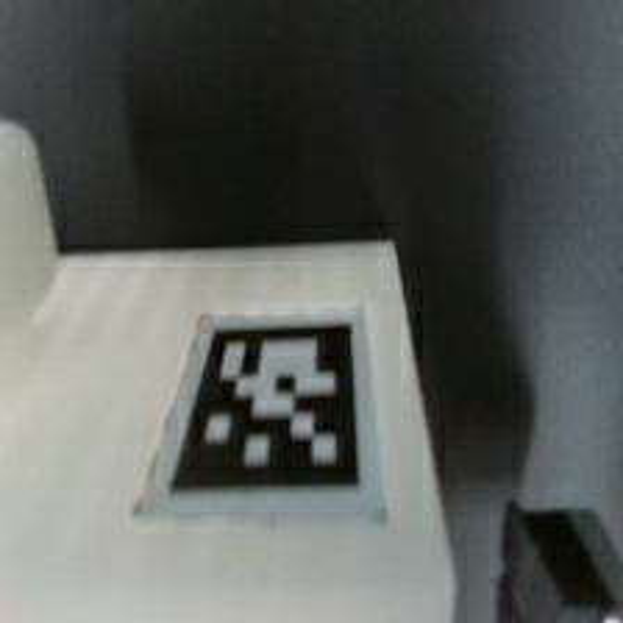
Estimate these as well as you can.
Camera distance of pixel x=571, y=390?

about 8 cm

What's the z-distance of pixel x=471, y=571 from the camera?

about 9 cm

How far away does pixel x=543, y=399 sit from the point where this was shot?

about 8 cm

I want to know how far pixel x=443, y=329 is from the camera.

about 8 cm

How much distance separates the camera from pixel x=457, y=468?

about 9 cm

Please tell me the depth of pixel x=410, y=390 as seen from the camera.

about 5 cm

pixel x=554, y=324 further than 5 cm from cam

yes

